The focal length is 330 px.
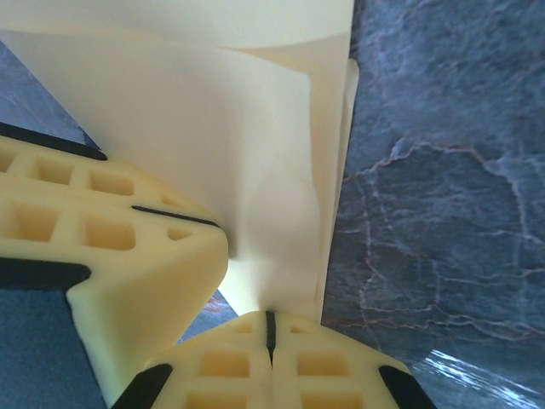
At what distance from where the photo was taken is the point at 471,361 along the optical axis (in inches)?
2.73

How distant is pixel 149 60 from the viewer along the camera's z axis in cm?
7.2

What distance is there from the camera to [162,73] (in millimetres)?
72

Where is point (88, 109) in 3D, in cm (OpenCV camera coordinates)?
(-4.8, -2.4, 8.6)

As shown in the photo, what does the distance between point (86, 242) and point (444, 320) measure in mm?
73

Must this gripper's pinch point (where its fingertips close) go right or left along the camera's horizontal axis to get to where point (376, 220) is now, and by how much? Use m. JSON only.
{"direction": "right", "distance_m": 0.019}

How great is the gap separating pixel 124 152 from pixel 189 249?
0.118 feet

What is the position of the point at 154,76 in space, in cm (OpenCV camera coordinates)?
(-2.7, -2.8, 7.3)

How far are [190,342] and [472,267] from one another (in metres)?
0.06

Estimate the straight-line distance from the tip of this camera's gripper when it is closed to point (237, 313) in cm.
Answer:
1.3

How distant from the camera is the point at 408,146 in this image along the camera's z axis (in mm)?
57

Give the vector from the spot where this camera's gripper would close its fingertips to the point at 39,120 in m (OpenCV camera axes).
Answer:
(-0.075, -0.061, 0.011)

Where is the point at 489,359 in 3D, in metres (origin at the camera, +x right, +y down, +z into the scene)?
(0.043, 0.032, 0.067)

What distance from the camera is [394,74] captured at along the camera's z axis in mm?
53

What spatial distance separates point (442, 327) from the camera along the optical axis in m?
0.07

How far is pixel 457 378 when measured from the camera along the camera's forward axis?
73 millimetres

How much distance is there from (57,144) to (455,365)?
0.10 metres

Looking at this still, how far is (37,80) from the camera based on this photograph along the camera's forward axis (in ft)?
0.32

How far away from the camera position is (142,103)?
0.08m

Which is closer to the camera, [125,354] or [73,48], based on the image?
[125,354]

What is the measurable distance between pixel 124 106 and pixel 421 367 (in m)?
0.09
